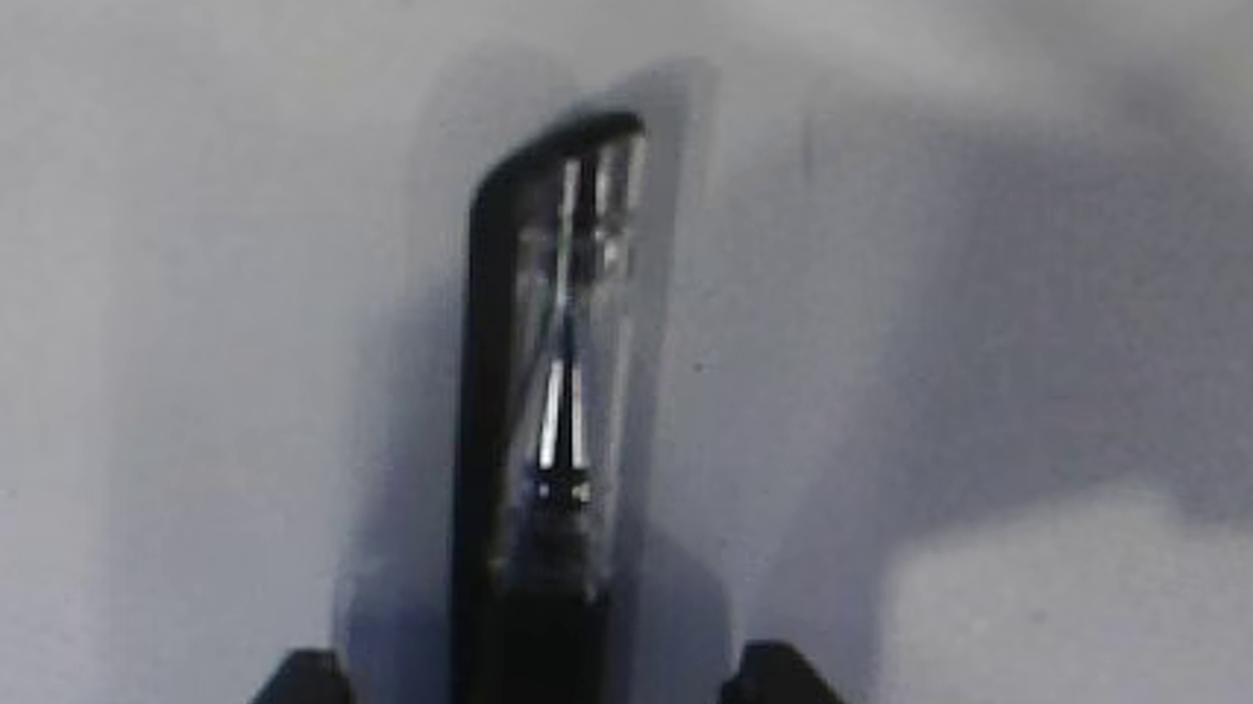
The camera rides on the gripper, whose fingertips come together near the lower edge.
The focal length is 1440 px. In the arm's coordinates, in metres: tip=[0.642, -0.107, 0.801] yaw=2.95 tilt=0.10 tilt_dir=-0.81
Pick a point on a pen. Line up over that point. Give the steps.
Pen: at (550, 591)
Spot straight below the gripper: (525, 688)
Offset right in the picture ≈ 0.002 m
Offset up in the picture ≈ 0.011 m
Picture right, in the arm's axes = (cos(yaw), sin(yaw)) = (cos(2.95), sin(2.95)) = (-0.982, 0.190)
Picture up, in the arm's axes = (-sin(yaw), cos(yaw)) = (-0.190, -0.982)
Move = offset right × picture right + offset up × picture up = 0.002 × (-0.982, 0.190) + 0.011 × (-0.190, -0.982) = (-0.004, -0.010) m
New position = tip + move = (0.642, -0.107) + (-0.004, -0.010) = (0.638, -0.117) m
Length of the move = √((-0.004)² + (-0.010)²) = 0.011 m
Lined up to begin with (within 0.02 m)? 0.011 < 0.02, so yes
